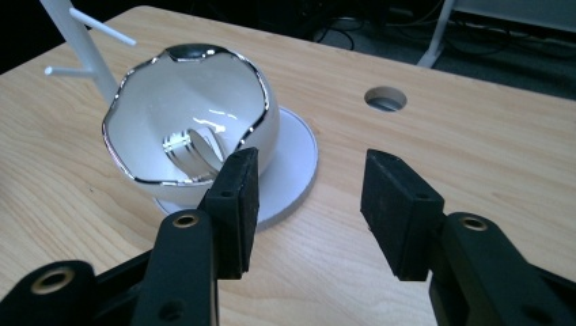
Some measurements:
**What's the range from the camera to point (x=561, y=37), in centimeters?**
152.8 centimeters

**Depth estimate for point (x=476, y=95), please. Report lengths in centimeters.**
34.8 centimeters

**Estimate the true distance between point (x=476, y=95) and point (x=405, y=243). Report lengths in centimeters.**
34.7 centimeters

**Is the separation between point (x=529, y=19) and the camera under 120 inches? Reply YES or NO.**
YES

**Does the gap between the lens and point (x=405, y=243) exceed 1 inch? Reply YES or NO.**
YES

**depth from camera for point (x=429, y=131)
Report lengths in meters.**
0.316 meters

